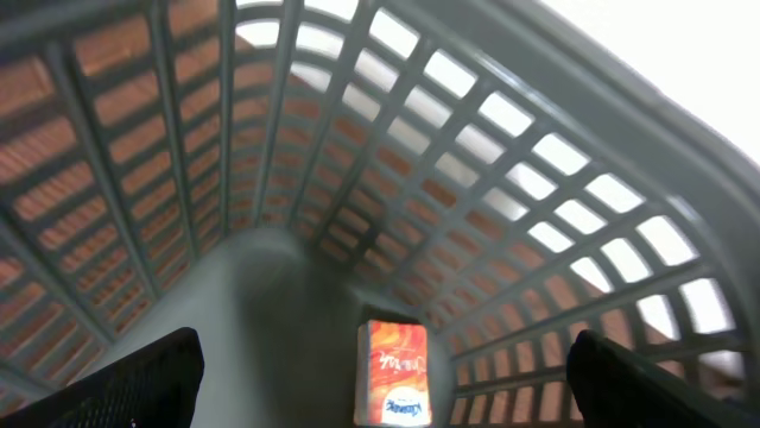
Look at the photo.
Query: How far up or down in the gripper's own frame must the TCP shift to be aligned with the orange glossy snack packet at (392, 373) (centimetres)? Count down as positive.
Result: 15.7
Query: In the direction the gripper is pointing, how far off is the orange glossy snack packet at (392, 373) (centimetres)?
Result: 13.2
